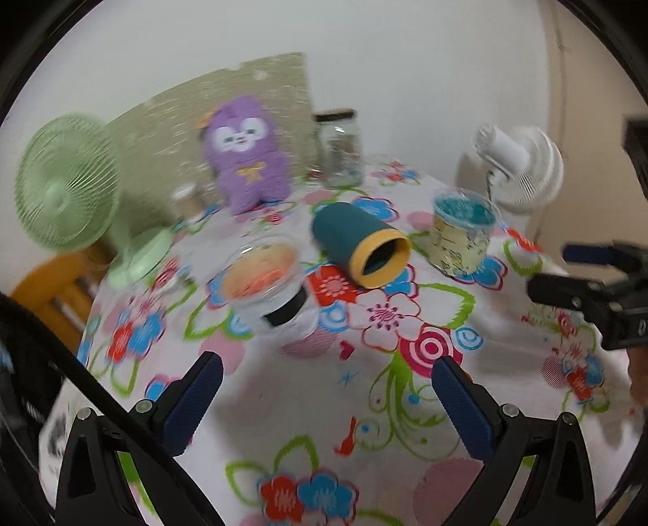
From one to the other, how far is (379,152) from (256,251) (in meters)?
0.497

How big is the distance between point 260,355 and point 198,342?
3.09 inches

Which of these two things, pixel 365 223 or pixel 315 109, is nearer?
pixel 365 223

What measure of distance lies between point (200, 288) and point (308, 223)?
179mm

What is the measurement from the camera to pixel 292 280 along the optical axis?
18.1 centimetres

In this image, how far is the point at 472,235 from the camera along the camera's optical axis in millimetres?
200

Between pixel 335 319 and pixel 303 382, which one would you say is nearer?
pixel 303 382

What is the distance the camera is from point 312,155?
504 mm

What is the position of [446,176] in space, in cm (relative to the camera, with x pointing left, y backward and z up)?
(-37.5, -66.8, 33.4)

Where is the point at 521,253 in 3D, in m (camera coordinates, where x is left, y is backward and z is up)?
(-0.254, -0.251, 0.038)

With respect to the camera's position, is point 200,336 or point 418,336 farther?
point 200,336

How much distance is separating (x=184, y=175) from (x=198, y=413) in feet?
1.654

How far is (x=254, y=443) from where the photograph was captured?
0.519ft

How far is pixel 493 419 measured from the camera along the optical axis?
0.197ft

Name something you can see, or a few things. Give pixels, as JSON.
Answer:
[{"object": "black band", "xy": [286, 308]}, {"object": "clear plastic cup", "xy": [462, 233]}]

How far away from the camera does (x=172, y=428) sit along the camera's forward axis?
2.38 inches

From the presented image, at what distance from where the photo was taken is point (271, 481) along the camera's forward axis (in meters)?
0.135

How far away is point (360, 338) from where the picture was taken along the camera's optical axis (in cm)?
21.4
